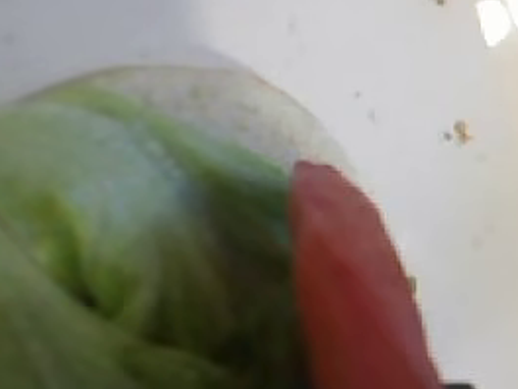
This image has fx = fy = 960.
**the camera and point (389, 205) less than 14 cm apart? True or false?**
False.

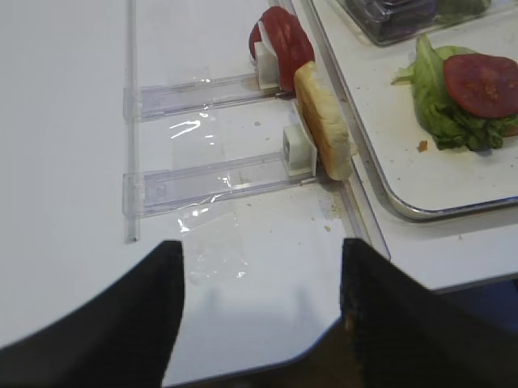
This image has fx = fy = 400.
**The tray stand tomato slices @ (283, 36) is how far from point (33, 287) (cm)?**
27.3 cm.

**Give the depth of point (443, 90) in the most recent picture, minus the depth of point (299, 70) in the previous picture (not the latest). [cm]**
15.5 cm.

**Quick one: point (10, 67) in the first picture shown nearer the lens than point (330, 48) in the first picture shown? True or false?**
True.

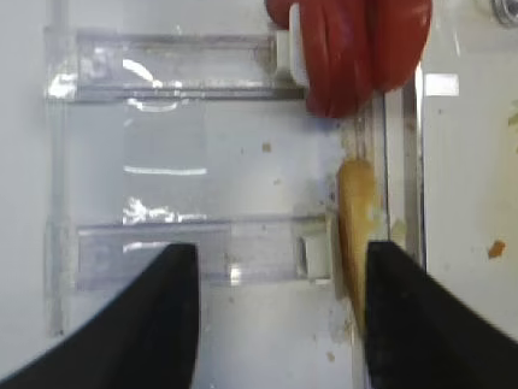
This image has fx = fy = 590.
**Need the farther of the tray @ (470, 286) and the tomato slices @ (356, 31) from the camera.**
The tray.

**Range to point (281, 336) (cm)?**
33.5 cm.

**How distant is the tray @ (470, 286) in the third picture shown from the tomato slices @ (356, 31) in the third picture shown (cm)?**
16.2 cm.

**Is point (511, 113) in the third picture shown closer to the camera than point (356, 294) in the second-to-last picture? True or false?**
False.

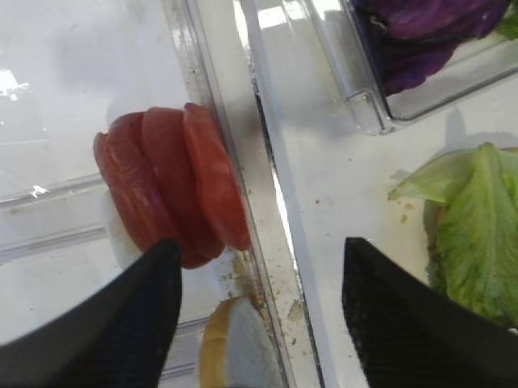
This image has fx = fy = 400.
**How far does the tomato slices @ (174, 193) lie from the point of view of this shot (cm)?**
16.5 cm.

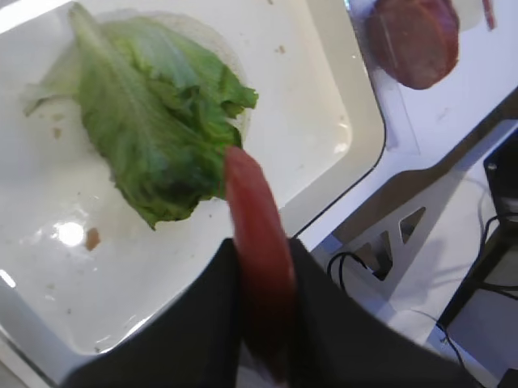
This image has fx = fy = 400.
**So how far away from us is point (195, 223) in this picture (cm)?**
24.5 cm.

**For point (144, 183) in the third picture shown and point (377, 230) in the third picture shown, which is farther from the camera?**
Point (144, 183) in the third picture shown.

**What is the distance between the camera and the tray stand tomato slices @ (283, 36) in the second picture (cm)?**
33.6 cm.

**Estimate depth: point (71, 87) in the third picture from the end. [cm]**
32.5 cm.

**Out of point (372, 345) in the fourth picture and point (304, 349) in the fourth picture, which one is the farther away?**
Point (304, 349) in the fourth picture.

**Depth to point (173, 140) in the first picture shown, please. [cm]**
14.4 cm.

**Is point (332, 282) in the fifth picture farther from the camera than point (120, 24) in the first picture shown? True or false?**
False.

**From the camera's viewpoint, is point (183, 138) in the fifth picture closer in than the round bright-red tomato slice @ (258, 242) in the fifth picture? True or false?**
False.

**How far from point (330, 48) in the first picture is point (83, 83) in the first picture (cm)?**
5.4 cm.

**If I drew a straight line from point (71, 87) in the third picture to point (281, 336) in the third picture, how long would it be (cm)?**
17.9 cm.

